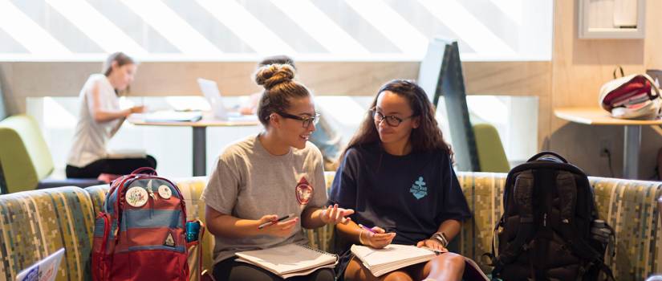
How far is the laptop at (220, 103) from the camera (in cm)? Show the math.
Endpoints: (197, 78), (229, 119)
Physical size: about 32.5 cm
Size in the image = sqrt((229 - 197)^2 + (119 - 78)^2) = 52 px
Focal length: about 840 px
Depth = focal length * physical size / size in the image = 840 * 32.5 / 52 = 525.0 cm
